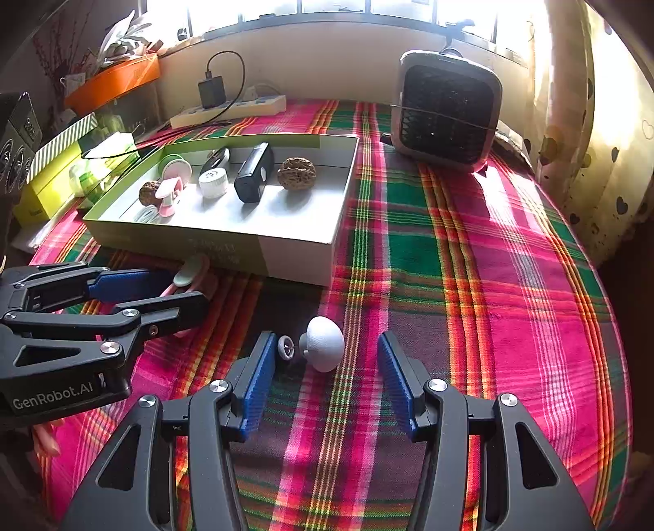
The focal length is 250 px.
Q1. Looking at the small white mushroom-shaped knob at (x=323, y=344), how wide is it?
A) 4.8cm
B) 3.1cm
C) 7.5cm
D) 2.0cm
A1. D

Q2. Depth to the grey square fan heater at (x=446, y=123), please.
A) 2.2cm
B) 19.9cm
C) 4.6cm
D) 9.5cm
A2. B

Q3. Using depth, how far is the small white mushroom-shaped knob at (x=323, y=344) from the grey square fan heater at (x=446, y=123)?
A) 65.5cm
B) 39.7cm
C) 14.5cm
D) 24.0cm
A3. D

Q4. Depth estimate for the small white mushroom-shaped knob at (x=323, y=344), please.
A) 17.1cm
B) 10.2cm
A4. B

